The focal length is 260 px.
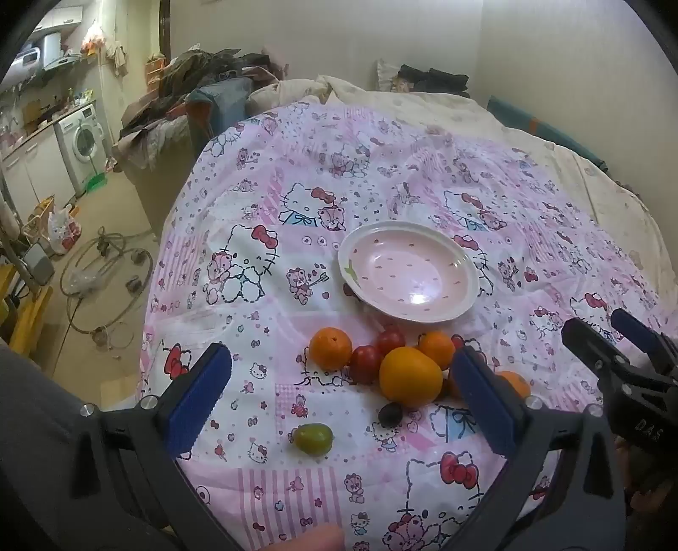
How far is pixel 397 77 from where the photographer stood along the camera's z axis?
49.95 inches

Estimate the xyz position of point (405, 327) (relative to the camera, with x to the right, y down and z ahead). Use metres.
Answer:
(0.078, 0.066, 0.304)

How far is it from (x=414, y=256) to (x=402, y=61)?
163.2 cm

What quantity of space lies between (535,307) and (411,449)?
0.296m

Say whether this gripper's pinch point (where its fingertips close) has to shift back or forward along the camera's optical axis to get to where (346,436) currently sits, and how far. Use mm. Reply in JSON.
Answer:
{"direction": "forward", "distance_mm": 72}

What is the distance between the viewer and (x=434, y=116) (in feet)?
3.398

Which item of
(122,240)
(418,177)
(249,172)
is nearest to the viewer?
(249,172)

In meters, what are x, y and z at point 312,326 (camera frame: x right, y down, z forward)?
(-0.031, 0.060, 0.284)

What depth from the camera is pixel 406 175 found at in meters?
0.523

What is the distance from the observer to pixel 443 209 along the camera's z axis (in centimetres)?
48.1

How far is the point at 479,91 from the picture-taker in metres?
1.305

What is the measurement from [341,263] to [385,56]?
5.460ft

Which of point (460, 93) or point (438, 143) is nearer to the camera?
point (438, 143)

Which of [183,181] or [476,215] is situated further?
[183,181]

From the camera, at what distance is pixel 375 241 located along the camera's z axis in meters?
0.398

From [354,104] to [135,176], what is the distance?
819 mm

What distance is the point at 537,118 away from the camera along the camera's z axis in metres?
0.906

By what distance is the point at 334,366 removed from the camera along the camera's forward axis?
0.243 m

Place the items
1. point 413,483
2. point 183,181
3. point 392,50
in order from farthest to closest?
point 392,50 → point 183,181 → point 413,483

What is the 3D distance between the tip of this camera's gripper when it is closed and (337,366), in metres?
0.127

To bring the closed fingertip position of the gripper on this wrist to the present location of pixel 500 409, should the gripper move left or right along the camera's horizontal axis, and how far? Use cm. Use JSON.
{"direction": "right", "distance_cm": 5.0}

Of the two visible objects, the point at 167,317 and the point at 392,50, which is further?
the point at 392,50

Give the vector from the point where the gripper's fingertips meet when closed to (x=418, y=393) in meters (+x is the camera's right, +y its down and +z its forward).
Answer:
(0.070, 0.075, 0.079)

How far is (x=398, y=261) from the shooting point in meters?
0.382

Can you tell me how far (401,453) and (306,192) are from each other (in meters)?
0.431

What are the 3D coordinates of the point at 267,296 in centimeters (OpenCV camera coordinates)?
(-8.7, 2.9, 29.9)

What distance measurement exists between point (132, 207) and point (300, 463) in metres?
1.774
